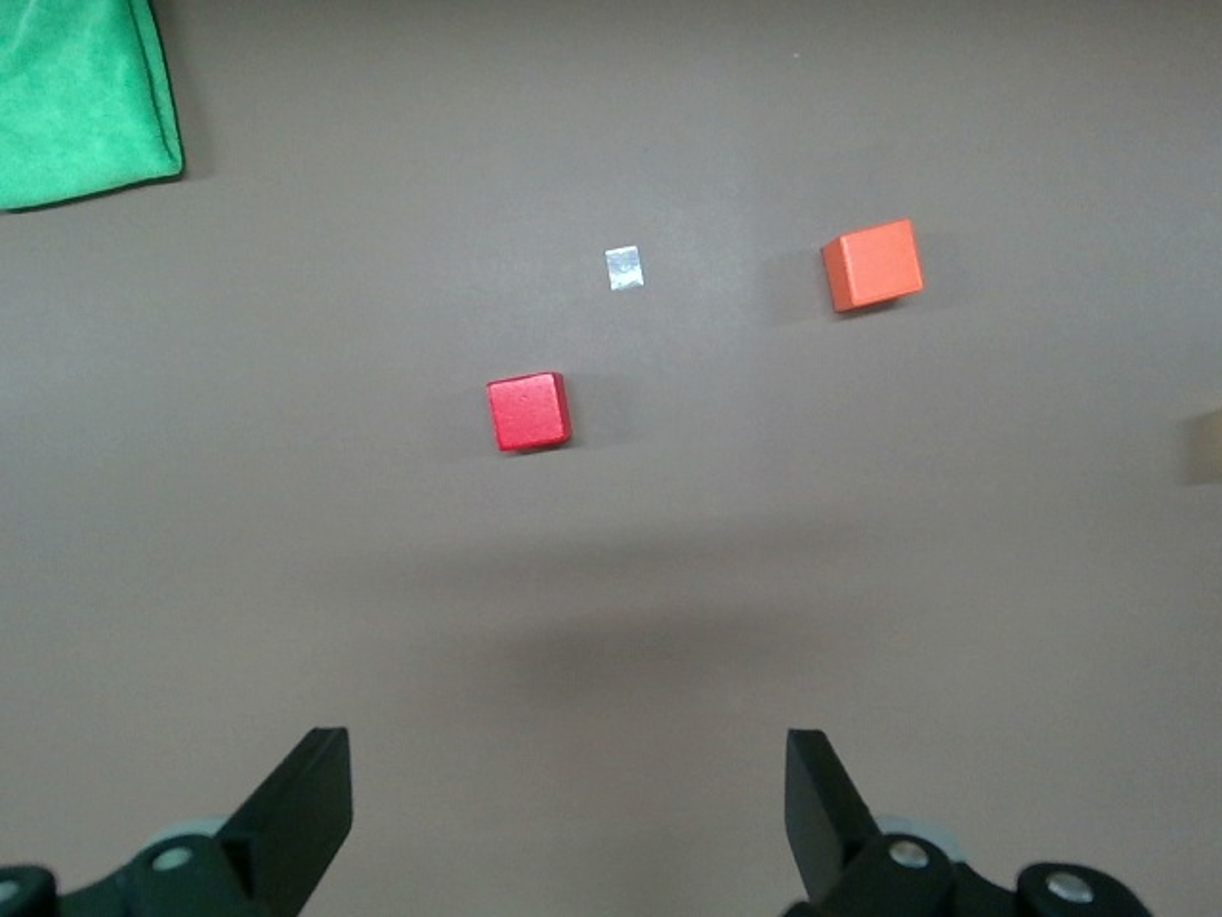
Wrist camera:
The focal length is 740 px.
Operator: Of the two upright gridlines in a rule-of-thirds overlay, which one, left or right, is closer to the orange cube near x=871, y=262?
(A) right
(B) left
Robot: (A)
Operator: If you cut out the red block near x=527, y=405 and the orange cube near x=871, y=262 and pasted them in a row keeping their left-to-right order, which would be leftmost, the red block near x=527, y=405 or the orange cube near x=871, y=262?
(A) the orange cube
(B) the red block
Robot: (B)
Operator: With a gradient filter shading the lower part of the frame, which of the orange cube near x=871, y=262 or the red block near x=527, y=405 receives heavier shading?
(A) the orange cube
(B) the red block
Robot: (B)
